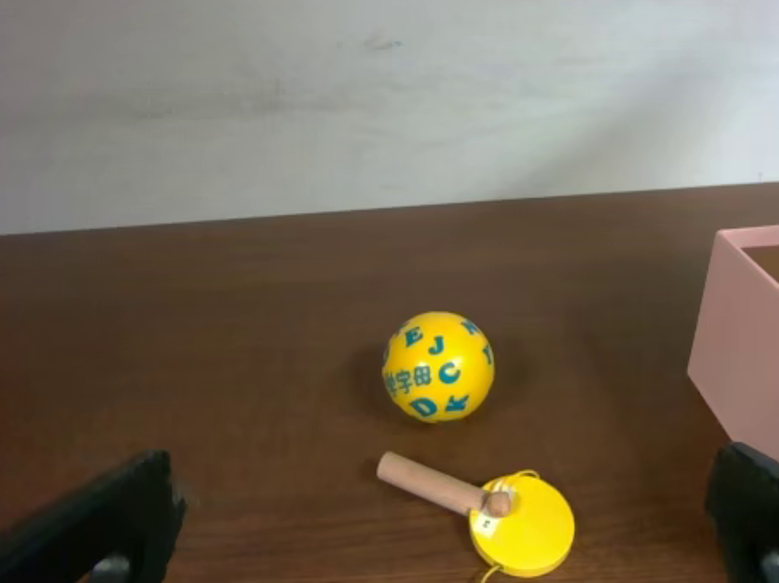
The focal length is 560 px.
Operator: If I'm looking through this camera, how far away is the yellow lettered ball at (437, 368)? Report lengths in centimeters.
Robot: about 31.8 cm
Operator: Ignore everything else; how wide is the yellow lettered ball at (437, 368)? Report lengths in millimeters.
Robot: about 64 mm
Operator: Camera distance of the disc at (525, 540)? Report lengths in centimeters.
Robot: about 25.6 cm
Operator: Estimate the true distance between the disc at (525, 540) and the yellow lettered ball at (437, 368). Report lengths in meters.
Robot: about 0.102 m
